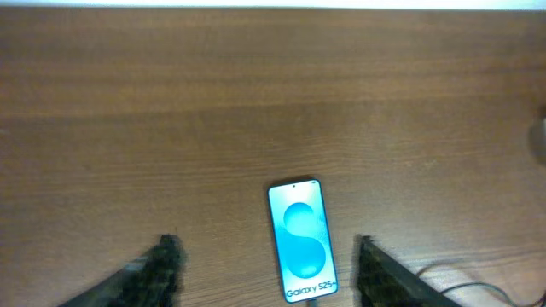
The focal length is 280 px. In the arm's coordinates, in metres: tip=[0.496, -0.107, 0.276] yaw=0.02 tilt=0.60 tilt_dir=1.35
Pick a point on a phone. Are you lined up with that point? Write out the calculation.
Phone: pixel (296, 201)
Going straight down, the gripper lands at: (238, 204)
Gap right in the picture ≈ 0.078 m
Gap up in the picture ≈ 0.003 m
Picture right, in the arm's axes = (cos(yaw), sin(yaw)) = (cos(0.02), sin(0.02)) = (1.000, 0.020)
Picture up, in the arm's axes = (-sin(yaw), cos(yaw)) = (-0.020, 1.000)
Move = gap right * picture right + gap up * picture up = 0.078 * (1.000, 0.020) + 0.003 * (-0.020, 1.000) = (0.078, 0.005) m
Goal = tip + move = (0.496, -0.107) + (0.078, 0.005) = (0.574, -0.102) m
Distance to move = sqrt(0.078^2 + 0.005^2) = 0.078 m
Lined up (within 0.02 m)? 0.078 >= 0.02, so no
